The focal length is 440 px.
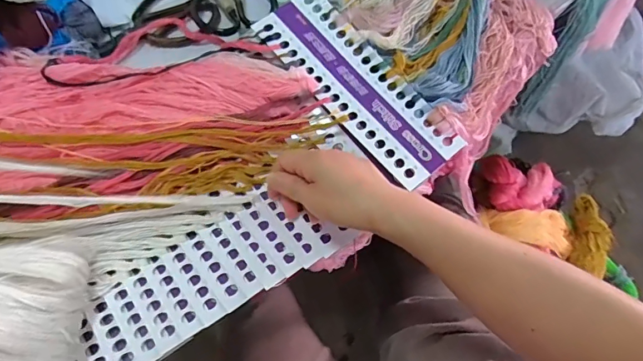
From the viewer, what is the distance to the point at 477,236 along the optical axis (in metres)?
0.333

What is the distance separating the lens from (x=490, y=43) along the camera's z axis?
0.498 m

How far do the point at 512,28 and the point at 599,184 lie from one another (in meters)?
0.877

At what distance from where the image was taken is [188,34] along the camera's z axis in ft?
1.812

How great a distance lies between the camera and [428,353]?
532mm

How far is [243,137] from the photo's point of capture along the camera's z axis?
439 mm

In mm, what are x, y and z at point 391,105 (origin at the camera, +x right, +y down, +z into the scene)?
(72, -77, 446)

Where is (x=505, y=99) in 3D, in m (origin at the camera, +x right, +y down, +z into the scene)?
(0.258, -0.113, 0.607)

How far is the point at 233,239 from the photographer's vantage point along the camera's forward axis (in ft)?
1.354

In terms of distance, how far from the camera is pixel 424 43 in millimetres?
488

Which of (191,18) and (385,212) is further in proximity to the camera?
(191,18)

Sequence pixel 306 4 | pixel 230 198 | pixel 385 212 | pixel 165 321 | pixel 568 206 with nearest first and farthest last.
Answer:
1. pixel 385 212
2. pixel 165 321
3. pixel 230 198
4. pixel 306 4
5. pixel 568 206

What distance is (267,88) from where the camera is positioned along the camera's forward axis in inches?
17.39

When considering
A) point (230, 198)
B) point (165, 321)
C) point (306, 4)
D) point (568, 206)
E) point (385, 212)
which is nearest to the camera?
point (385, 212)

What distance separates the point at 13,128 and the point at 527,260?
0.496 m

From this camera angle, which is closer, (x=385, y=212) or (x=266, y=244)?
(x=385, y=212)

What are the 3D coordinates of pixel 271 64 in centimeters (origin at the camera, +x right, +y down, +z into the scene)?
(-5.1, -11.9, 44.7)

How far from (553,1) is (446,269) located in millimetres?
466

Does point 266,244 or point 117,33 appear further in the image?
point 117,33

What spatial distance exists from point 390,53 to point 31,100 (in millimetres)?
380

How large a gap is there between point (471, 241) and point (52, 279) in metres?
0.330

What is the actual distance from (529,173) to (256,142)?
0.704 m

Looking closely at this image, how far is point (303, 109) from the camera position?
0.457 m
